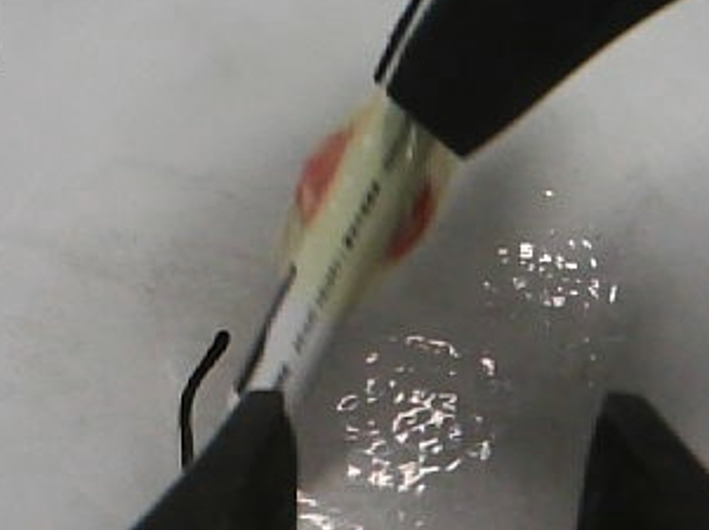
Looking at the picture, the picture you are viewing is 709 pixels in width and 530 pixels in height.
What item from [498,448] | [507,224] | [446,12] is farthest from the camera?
[507,224]

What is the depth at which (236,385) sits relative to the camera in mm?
268

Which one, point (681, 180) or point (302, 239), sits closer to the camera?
point (302, 239)

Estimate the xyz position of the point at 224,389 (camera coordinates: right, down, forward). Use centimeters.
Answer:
(-2.9, 2.8, 27.0)

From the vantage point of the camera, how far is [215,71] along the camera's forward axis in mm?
310

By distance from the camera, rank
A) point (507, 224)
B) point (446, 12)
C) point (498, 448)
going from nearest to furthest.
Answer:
1. point (446, 12)
2. point (498, 448)
3. point (507, 224)

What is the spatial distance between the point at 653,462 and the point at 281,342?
15.1 centimetres

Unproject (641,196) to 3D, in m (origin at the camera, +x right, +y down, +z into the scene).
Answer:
(0.091, -0.021, 0.361)

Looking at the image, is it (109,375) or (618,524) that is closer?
(618,524)

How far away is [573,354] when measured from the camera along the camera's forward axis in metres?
0.320

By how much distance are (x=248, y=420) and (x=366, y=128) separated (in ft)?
0.402

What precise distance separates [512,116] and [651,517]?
0.132 m

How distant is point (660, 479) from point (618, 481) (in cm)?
1.3

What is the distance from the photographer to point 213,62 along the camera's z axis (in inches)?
12.25

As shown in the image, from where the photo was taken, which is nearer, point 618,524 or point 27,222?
point 618,524

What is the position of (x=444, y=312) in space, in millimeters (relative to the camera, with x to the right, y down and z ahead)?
(24, 12, 307)

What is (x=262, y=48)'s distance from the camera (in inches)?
12.62

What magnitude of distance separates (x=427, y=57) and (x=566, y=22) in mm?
27

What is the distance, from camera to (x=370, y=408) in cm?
28.5

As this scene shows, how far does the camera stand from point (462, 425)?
294 millimetres

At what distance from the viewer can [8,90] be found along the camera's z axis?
0.280m

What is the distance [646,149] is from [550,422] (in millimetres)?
111

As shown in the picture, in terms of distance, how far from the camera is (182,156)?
0.293 m
